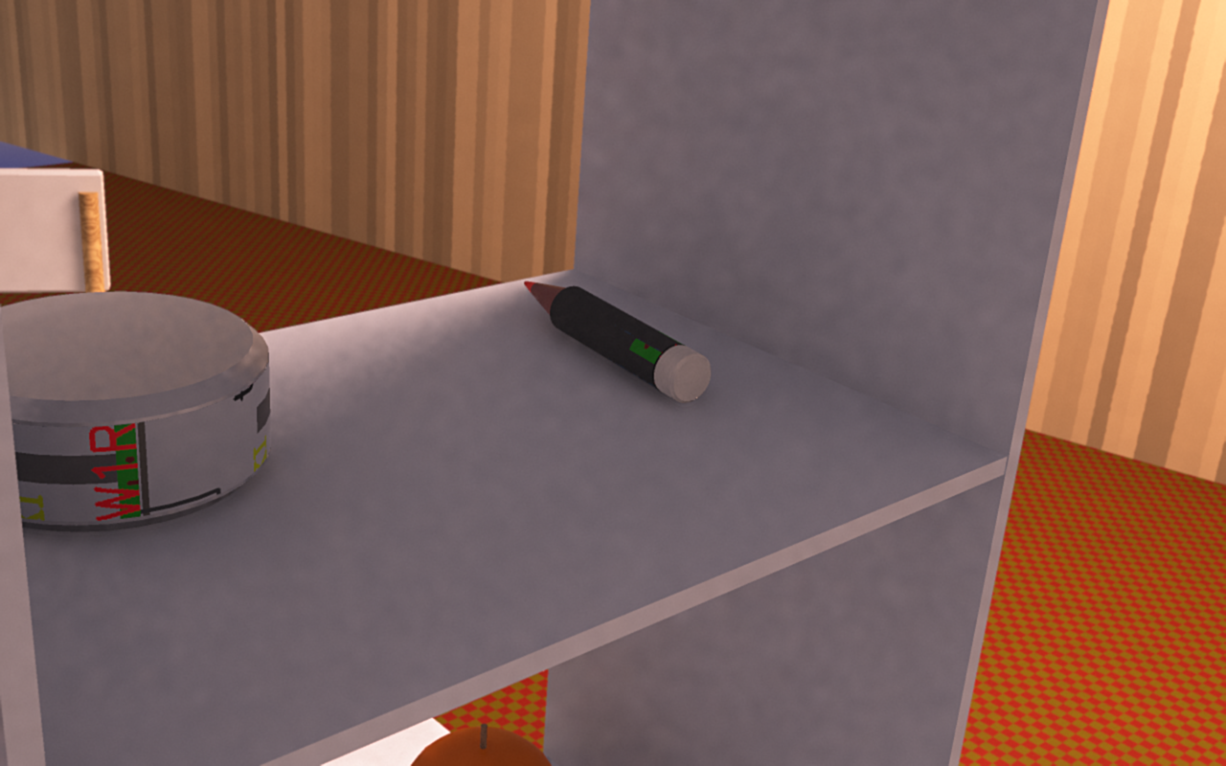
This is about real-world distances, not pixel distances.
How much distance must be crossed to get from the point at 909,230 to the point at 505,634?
7.67 inches

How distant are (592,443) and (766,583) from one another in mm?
132

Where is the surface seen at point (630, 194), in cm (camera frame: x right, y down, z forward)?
(0.7, -7.0, 53.5)

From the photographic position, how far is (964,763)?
2.361 meters

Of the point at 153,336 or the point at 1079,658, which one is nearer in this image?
the point at 153,336

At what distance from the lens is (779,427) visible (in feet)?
1.444

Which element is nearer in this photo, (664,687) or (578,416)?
(578,416)

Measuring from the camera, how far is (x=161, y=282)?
4.208 m

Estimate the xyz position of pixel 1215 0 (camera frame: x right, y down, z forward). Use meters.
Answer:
(1.311, -0.832, 3.140)

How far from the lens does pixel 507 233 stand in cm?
436.5

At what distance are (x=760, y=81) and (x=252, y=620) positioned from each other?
0.826 feet

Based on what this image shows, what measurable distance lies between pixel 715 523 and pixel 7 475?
0.657ft

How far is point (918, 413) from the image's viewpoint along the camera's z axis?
1.491 feet

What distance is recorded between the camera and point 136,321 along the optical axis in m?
0.389

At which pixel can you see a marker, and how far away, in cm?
(625, 341), 46.3 cm

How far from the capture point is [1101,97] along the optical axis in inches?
130.96

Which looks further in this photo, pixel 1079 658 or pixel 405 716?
pixel 1079 658

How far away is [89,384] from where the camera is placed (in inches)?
13.71
